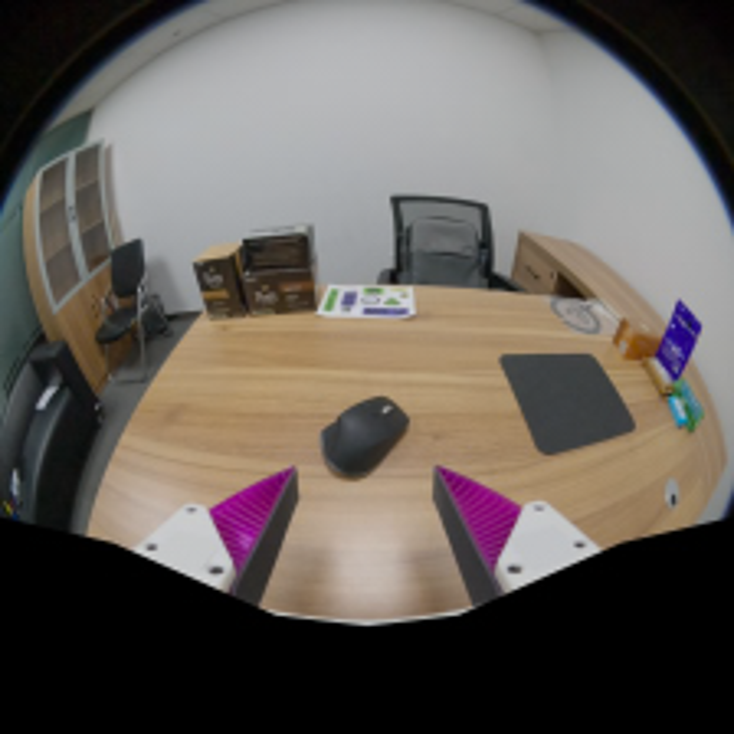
Q: Which vertical edge of the picture, right or left, is nearest to the box @ (217,270)?
A: left
Q: Trimming one side off the image so that the part of the box @ (217,270) is cut out, which side goes, the left or right?
A: left
